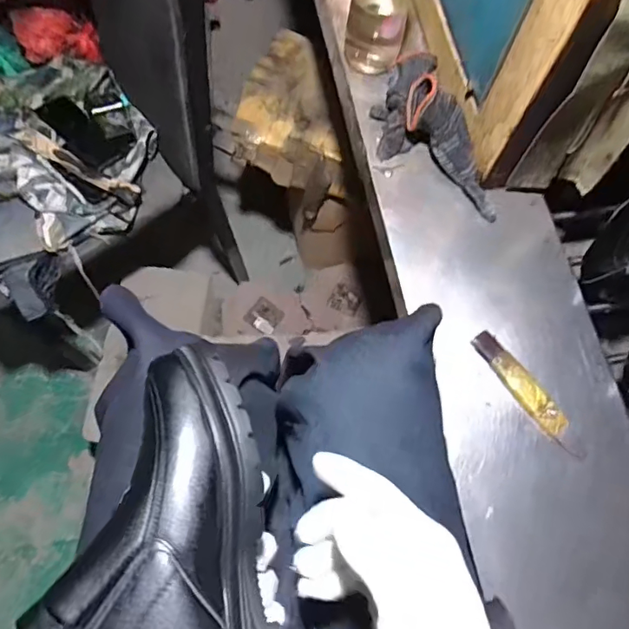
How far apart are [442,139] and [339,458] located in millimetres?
425

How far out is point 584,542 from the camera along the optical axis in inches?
19.88

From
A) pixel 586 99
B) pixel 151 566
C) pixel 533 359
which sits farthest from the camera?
pixel 533 359

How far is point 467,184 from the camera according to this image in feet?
2.025

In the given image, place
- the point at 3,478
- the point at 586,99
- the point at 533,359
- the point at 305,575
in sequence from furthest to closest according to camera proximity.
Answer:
1. the point at 3,478
2. the point at 533,359
3. the point at 586,99
4. the point at 305,575

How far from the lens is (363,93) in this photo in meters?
0.695

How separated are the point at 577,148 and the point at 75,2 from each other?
1.227 meters

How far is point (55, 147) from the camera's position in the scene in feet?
2.833

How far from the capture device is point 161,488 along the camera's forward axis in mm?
299

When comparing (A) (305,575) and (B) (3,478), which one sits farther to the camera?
(B) (3,478)

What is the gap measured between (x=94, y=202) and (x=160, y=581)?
0.749 metres

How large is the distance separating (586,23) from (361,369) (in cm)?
33.2

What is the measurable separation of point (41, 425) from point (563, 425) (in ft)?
3.732

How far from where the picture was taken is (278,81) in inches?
41.00

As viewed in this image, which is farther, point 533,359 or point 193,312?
point 193,312

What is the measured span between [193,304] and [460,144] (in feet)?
2.345

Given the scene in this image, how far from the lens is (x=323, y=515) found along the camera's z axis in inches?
12.92

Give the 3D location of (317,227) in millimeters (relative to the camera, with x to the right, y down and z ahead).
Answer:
(6, -191, 1118)

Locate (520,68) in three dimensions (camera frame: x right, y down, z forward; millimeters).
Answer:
(197, -236, 487)

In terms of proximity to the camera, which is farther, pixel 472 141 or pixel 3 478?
pixel 3 478

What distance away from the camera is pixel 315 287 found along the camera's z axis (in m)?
1.321

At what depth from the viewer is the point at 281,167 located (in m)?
1.010

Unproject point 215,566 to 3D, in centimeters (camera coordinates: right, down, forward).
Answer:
(-5.8, 14.8, 29.2)
